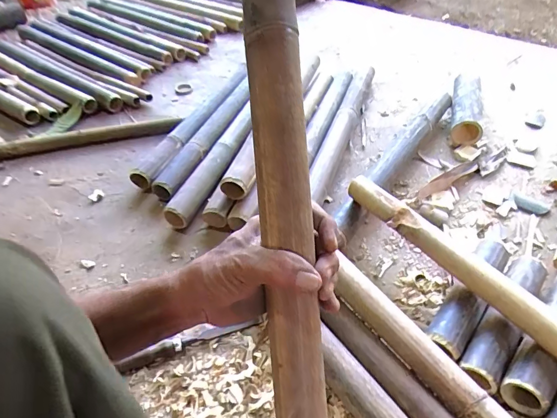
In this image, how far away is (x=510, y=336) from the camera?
1.889 feet

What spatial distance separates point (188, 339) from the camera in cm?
64.4

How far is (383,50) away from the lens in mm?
1346

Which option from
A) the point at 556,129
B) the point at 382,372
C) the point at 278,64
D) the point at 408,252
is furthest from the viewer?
the point at 556,129

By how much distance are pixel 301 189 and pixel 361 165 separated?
0.647 meters

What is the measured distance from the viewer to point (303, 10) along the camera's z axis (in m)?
1.541

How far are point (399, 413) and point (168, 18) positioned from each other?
1523mm

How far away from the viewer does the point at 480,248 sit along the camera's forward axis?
70.5 cm

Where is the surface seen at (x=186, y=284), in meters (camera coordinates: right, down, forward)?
(-0.076, 0.062, 0.329)

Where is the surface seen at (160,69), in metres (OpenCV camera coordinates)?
(-0.380, -0.449, 1.276)

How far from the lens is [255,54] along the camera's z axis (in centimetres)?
32.3

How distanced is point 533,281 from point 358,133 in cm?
51.7

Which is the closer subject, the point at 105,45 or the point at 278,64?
the point at 278,64

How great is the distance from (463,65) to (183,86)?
2.913 feet

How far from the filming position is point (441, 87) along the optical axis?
118.9 centimetres

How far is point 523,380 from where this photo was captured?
52.1 cm

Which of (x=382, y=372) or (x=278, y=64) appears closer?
(x=278, y=64)

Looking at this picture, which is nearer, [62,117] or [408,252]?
[408,252]

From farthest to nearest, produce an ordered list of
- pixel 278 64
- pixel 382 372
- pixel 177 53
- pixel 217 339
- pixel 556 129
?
pixel 177 53
pixel 556 129
pixel 217 339
pixel 382 372
pixel 278 64

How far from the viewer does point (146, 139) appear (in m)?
1.028

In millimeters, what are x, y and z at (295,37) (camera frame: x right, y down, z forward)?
(14, -143, 331)

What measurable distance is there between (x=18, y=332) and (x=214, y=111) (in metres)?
0.923

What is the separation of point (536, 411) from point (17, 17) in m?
1.887
